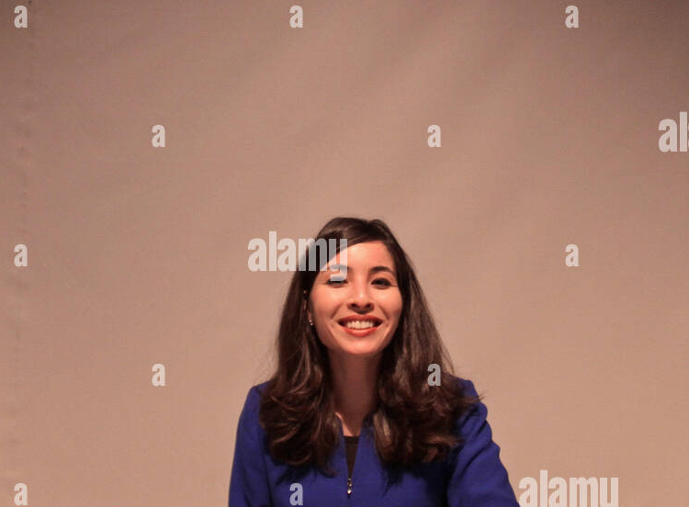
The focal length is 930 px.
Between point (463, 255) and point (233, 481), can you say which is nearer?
point (233, 481)

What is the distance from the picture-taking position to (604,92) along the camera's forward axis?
10.3 feet

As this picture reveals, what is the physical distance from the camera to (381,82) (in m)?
3.13

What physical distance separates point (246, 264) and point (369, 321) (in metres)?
1.45

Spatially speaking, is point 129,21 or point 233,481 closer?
point 233,481

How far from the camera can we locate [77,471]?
9.63 ft

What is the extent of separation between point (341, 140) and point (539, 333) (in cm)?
90

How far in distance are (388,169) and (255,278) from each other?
564mm

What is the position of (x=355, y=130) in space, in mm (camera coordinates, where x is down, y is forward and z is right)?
(-402, 3100, 36)

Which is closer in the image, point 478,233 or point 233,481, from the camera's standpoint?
point 233,481

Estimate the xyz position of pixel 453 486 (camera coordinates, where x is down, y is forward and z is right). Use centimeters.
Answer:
(42, 166, 19)

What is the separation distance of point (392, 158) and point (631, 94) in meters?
0.81

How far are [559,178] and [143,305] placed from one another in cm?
142

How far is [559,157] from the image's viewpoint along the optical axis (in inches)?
123

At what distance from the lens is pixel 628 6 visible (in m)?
3.18

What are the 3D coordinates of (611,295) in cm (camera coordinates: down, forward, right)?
(14, 309, 87)

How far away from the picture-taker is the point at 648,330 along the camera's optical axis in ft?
10.1

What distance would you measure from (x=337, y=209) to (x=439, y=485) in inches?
59.1

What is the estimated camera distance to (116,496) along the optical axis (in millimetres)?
2930

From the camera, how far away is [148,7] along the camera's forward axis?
3099mm

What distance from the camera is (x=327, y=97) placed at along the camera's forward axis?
10.2ft
